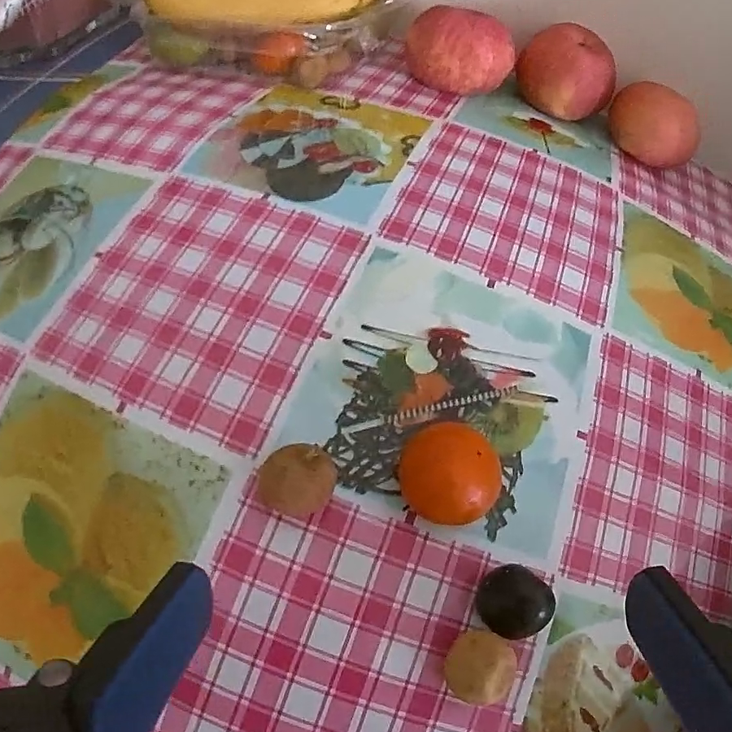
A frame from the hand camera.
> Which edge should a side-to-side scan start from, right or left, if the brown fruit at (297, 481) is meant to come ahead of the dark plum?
Left.
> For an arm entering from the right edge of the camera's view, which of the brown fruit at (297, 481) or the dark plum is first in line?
The dark plum.
